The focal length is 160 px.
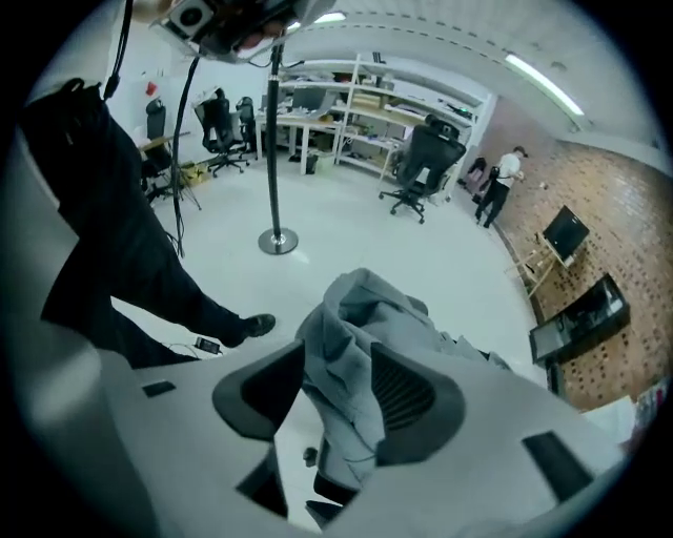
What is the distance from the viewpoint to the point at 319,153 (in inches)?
86.76

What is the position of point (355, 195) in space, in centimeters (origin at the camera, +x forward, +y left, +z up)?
(189.0, -24.0, 87.1)

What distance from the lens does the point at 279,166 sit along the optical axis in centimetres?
221.5

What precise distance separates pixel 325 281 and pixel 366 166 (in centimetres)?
243.3

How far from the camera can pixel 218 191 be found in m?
1.528

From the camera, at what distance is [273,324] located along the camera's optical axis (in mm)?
742

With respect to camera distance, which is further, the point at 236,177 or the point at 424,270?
the point at 236,177

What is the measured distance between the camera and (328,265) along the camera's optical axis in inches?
43.58

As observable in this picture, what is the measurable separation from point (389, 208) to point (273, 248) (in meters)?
1.459

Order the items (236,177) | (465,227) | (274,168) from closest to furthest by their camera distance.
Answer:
(274,168)
(236,177)
(465,227)

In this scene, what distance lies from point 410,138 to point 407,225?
92.6cm

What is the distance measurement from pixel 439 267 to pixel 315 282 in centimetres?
113.4

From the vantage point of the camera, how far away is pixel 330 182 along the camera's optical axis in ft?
6.686

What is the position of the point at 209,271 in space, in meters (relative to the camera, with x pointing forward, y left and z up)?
(0.898, 0.855, -0.045)

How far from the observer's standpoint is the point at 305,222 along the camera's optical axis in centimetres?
138.1

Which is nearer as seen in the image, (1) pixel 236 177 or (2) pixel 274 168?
(2) pixel 274 168

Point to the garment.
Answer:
(368,316)

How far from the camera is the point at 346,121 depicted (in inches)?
81.08
